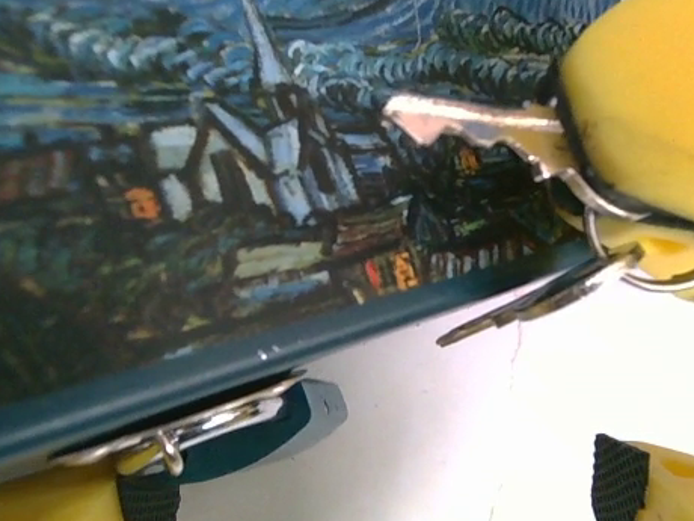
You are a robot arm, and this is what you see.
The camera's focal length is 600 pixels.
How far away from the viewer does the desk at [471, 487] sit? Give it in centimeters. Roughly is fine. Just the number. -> 14
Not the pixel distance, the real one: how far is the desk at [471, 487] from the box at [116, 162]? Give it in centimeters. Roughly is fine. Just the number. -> 12
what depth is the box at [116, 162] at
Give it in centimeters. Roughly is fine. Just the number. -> 5
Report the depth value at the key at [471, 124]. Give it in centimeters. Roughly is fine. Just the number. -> 6
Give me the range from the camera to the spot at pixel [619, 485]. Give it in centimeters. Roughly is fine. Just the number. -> 8
